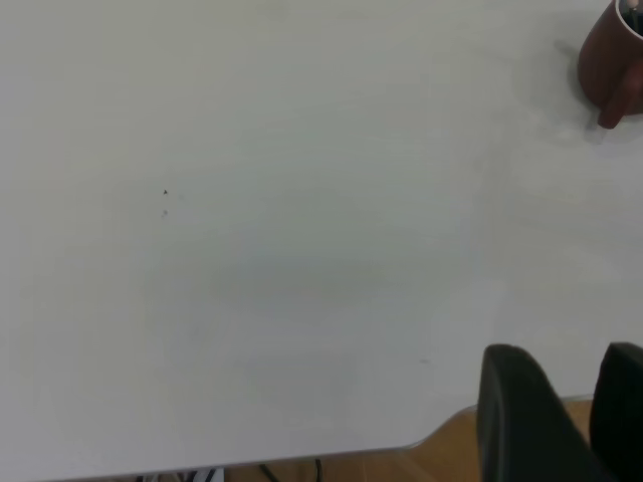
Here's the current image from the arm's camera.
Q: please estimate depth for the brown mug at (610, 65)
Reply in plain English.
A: The brown mug at (610, 65) sits 54.1 cm from the camera.
